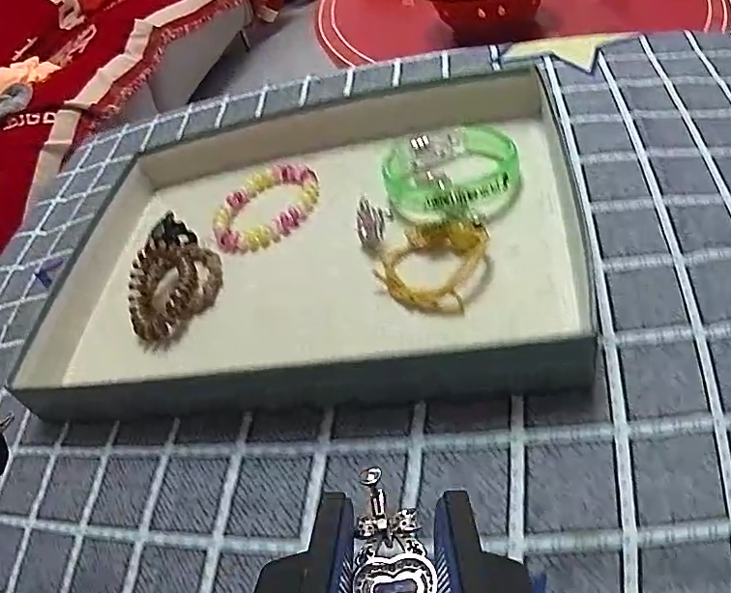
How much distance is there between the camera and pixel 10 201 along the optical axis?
964 mm

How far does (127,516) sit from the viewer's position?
239mm

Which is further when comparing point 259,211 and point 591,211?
point 259,211

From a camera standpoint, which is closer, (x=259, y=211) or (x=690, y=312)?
(x=690, y=312)

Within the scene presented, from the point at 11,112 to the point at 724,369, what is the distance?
4.434ft

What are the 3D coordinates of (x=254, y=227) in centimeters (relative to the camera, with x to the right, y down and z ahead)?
(-6.5, -4.1, 34.7)

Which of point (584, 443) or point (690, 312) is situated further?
point (690, 312)

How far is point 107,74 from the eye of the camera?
125.9cm

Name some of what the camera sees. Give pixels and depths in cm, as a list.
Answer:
- grey-green tray (309, 385): 23.2 cm

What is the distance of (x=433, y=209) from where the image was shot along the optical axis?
0.959 feet

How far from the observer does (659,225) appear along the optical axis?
0.869 feet

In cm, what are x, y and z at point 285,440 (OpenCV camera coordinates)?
(-3.4, 6.0, 24.4)

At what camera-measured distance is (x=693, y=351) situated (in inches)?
8.40

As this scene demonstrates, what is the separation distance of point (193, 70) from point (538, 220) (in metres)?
1.679

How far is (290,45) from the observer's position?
82.84 inches

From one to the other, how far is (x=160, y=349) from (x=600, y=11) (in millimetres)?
739

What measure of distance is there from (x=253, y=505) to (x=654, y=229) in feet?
0.731

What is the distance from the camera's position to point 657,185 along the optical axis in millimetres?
284
